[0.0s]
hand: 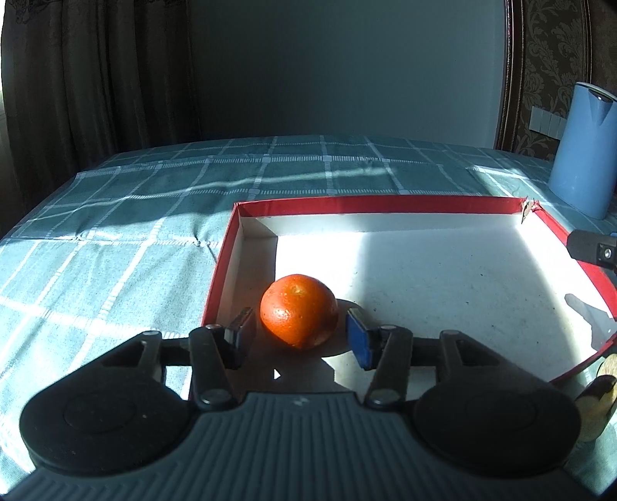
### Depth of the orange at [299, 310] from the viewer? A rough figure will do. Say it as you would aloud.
fourteen centimetres

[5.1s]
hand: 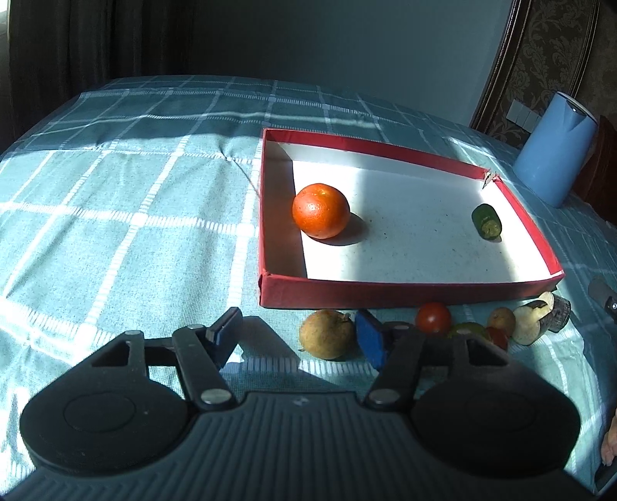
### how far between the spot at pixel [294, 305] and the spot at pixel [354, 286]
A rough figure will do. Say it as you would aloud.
four centimetres

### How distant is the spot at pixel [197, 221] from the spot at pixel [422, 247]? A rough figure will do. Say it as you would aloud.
nineteen centimetres

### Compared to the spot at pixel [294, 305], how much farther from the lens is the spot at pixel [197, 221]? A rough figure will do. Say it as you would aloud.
four centimetres

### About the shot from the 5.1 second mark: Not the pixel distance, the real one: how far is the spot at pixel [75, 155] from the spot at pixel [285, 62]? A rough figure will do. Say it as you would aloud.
ninety-nine centimetres

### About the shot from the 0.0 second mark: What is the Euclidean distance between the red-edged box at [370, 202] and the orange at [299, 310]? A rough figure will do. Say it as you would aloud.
fourteen centimetres

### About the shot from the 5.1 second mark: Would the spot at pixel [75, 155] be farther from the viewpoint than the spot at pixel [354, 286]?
yes

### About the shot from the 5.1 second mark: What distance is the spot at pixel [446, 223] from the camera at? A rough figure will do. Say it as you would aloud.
twenty-eight centimetres

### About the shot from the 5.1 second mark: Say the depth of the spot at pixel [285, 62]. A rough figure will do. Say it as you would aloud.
ninety-nine centimetres

